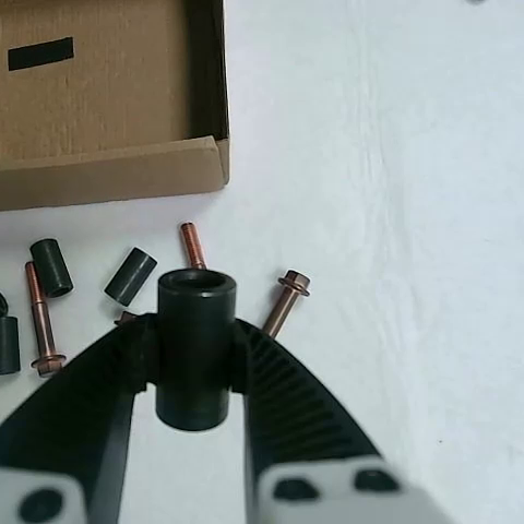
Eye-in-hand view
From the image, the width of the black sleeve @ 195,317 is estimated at 0.8 in.
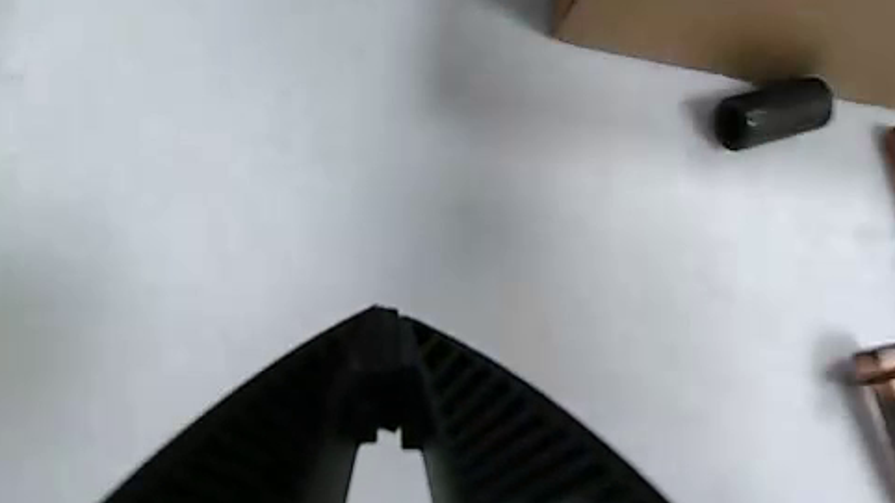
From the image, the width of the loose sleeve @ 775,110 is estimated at 0.7 in.
